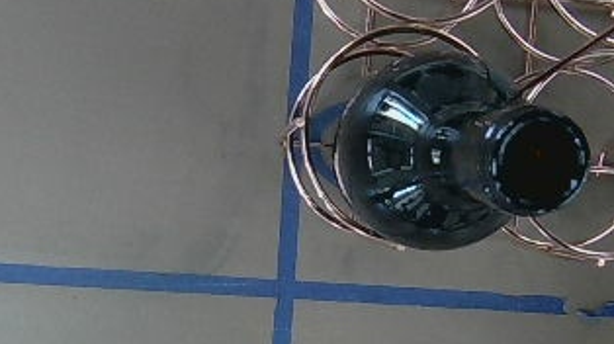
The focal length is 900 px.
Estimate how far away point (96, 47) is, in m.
0.457
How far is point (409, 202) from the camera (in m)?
0.305
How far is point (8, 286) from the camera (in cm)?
46.3
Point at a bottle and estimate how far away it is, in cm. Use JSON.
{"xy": [446, 155], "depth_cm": 28.3}
